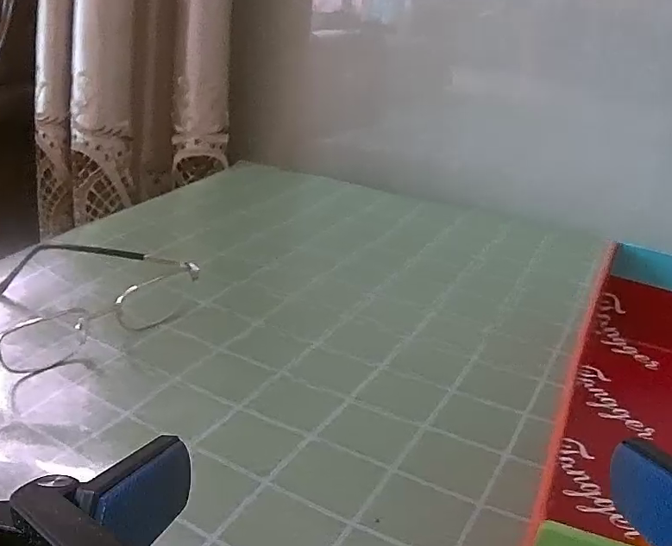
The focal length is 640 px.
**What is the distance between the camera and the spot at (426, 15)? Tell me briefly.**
Somewhere near 54.8 cm.

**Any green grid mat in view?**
yes

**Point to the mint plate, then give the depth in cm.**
I'd need a view that shows the mint plate, and this one doesn't.

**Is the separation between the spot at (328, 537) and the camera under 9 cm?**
no

